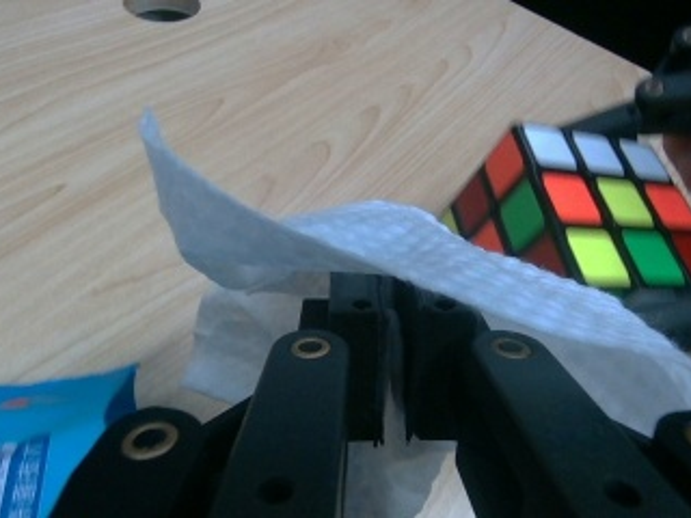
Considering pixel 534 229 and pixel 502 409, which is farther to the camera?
pixel 534 229

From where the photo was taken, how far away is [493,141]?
0.937 ft

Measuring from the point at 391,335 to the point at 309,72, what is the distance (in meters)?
0.25

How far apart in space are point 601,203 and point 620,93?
277 millimetres

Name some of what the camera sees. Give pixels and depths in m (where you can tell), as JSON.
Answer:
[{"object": "crumpled white tissue", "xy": [357, 244]}, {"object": "cube", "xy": [584, 216], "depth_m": 0.124}]

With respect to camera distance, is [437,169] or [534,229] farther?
[437,169]

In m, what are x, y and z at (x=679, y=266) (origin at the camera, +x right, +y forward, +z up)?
(0.087, 0.123, -0.002)

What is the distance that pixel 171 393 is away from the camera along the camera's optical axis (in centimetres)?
16.4

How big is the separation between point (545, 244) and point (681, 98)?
73mm

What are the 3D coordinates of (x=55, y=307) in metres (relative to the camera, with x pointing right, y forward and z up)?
(-0.111, 0.175, -0.018)

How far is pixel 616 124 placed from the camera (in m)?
0.15

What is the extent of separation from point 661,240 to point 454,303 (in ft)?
0.27

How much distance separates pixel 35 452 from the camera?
92mm

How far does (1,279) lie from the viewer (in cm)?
17.8

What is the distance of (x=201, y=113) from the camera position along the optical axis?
25.4 cm

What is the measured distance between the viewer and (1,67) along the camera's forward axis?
0.811 feet

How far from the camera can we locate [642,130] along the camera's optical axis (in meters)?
0.16

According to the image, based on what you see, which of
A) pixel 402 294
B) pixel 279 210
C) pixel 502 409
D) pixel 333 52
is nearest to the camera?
pixel 502 409
